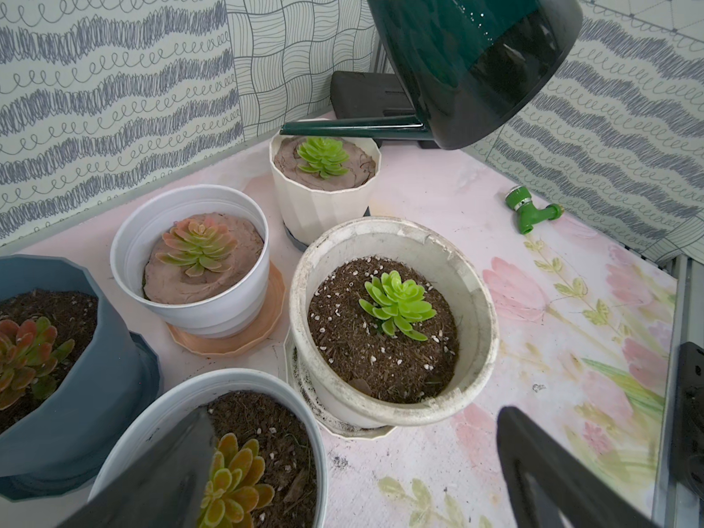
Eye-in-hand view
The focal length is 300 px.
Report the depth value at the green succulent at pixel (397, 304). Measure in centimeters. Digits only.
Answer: 25.2
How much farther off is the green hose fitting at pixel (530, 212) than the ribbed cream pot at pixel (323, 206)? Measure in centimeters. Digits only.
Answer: 18.5
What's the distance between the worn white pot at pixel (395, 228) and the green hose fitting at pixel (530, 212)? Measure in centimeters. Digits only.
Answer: 36.0
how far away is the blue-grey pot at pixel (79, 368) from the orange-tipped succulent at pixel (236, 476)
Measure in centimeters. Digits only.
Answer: 11.9
